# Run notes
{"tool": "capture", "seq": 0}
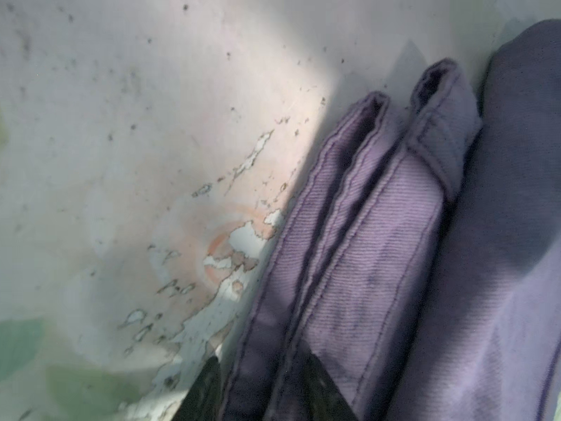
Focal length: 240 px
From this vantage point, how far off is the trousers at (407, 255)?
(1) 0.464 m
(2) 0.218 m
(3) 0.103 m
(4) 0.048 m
(3)
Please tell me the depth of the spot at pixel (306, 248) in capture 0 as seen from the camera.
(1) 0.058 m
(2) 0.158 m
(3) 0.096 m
(3)
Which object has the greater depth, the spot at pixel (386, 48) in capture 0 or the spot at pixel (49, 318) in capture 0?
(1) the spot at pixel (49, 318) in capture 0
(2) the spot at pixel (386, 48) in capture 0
(2)
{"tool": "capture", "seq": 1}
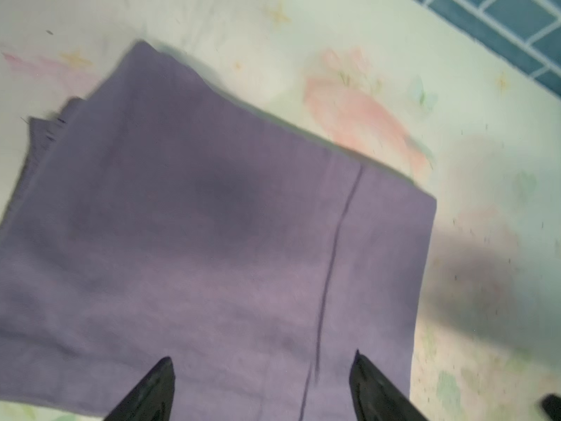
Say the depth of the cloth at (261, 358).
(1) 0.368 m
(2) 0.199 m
(2)
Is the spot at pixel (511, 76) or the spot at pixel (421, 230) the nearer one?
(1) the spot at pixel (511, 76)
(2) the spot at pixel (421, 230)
(2)
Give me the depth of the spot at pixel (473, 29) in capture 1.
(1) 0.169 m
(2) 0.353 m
(2)
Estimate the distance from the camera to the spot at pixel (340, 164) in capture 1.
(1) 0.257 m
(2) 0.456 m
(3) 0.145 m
(1)
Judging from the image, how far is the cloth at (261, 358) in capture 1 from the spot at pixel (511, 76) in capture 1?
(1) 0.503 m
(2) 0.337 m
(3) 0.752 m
(1)
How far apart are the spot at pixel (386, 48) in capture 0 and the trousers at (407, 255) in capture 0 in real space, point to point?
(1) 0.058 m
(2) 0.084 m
(2)
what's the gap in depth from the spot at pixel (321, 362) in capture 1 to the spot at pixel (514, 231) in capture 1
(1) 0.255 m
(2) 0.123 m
(2)
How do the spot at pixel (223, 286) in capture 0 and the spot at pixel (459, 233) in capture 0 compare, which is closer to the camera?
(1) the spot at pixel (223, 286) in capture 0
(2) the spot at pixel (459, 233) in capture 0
(1)
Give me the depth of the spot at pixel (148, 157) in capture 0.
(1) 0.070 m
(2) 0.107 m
(1)
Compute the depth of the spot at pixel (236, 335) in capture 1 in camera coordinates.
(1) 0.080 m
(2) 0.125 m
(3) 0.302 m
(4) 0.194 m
(4)
